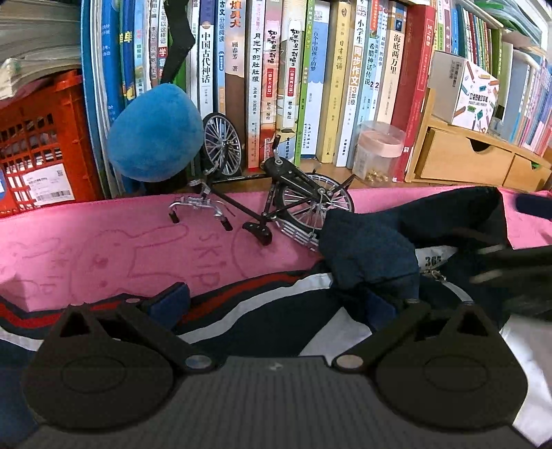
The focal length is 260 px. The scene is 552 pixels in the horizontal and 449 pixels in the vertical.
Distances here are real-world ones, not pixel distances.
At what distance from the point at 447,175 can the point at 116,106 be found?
39.8 cm

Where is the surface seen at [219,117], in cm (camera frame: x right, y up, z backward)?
(-5.4, 10.1, -23.3)

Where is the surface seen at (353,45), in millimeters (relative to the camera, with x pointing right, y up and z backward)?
(87, 195, -226)

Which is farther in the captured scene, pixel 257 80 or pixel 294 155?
pixel 294 155

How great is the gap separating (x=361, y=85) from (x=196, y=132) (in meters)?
0.20

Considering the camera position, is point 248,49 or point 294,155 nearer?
point 248,49

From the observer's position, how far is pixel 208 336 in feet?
0.39

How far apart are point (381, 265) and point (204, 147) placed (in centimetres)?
16.3

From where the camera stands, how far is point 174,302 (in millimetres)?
115

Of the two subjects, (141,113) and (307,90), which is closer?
(141,113)

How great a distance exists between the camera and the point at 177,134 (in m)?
0.16

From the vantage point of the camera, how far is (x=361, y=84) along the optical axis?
0.838ft

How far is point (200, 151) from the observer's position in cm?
20.6

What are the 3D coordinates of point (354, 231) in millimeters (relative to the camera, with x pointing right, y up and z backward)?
(46, -6, -144)

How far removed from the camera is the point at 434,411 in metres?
0.04

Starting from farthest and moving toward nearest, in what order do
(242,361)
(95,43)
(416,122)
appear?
(416,122)
(95,43)
(242,361)

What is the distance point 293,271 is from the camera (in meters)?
0.16

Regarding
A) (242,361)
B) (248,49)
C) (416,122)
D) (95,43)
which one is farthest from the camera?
(416,122)

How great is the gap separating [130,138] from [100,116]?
77 mm

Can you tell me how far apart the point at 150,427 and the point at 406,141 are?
0.33m

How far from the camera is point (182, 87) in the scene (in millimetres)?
209

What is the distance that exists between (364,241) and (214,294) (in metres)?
0.09

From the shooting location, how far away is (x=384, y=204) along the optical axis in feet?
0.82
